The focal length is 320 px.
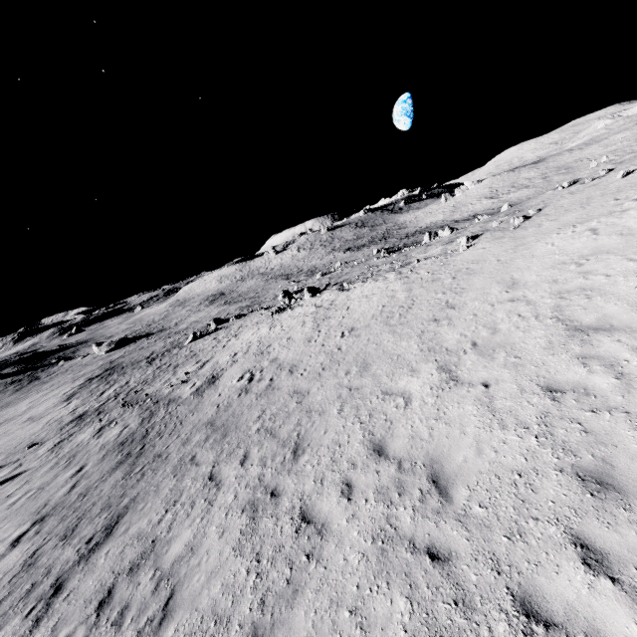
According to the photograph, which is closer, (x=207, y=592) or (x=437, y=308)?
(x=207, y=592)

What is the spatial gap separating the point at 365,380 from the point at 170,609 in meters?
7.34

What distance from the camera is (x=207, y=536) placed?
7.49 m

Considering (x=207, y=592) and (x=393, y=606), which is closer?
(x=393, y=606)

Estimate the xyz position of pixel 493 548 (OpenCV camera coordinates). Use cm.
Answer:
(259, 342, 473)

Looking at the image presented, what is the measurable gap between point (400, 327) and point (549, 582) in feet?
31.3

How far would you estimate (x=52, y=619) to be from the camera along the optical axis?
707 centimetres

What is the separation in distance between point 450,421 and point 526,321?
4.12 metres

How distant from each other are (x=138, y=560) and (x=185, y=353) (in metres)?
27.7

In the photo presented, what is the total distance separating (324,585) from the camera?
17.5ft

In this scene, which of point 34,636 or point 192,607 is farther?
point 34,636

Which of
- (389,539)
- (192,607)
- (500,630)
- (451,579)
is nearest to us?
(500,630)

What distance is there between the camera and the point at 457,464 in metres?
6.27

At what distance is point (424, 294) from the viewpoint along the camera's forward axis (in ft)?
49.7

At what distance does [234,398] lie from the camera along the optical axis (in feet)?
48.2

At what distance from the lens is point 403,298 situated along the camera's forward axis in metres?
16.2

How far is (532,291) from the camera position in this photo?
10312mm

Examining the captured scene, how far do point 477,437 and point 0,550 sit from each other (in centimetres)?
1524

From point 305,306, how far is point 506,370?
21525 millimetres

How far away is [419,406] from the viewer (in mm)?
8297

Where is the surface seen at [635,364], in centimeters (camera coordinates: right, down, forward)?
(614, 90, 617)

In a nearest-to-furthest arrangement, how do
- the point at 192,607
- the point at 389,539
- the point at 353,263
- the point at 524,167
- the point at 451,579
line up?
the point at 451,579 < the point at 389,539 < the point at 192,607 < the point at 353,263 < the point at 524,167

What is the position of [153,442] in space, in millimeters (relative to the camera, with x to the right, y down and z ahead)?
(-7180, 5401, 13883)
